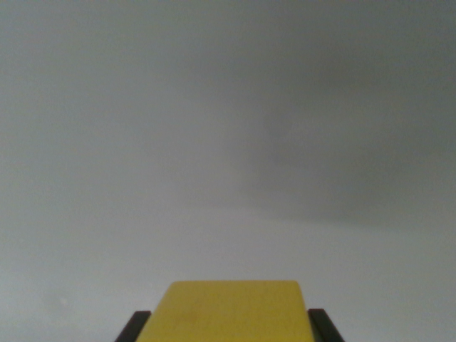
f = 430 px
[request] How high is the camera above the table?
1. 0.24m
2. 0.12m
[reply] 1. 0.24m
